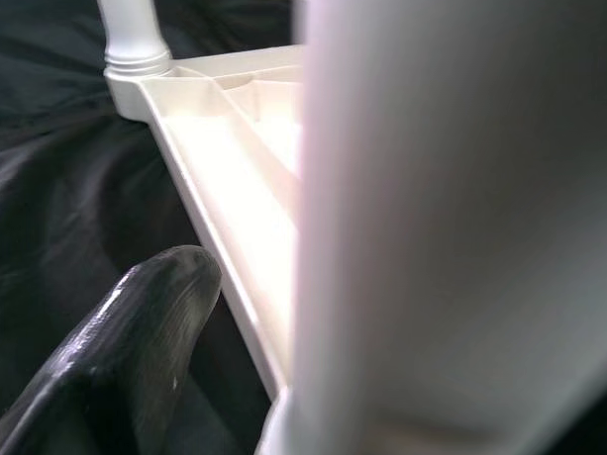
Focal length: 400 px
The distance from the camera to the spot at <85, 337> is 8 centimeters.
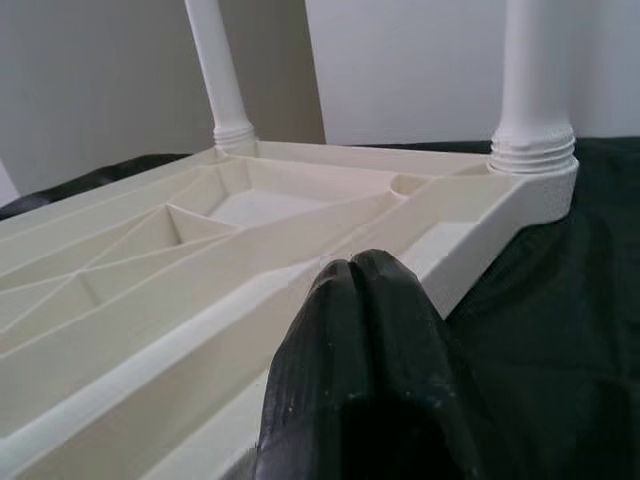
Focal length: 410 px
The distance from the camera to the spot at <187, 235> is 29 centimeters.
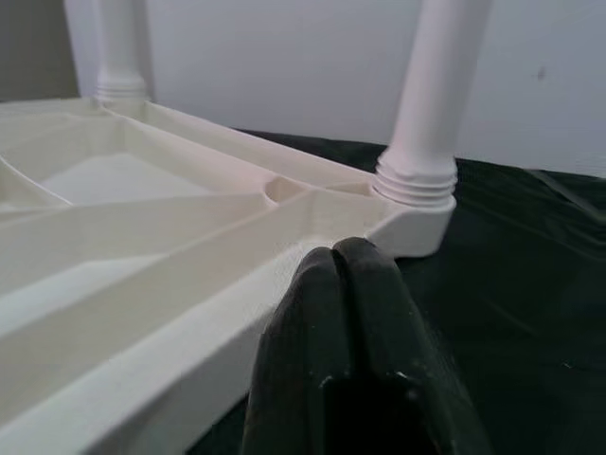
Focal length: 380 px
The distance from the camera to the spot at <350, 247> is 8 centimeters.
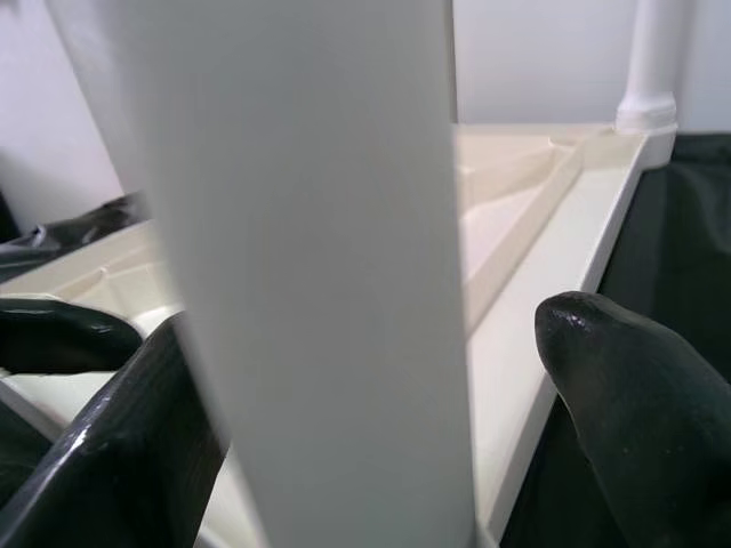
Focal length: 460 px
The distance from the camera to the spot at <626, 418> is 7 centimeters.
